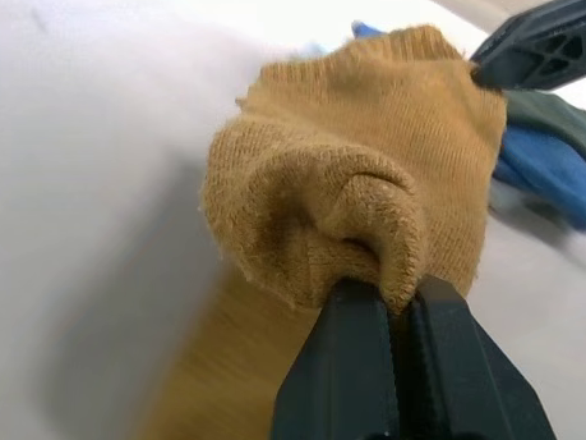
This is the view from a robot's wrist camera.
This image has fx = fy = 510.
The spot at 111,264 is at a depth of 6.8 inches.
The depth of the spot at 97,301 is 6.4 inches.
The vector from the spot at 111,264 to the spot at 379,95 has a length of 4.1 inches.
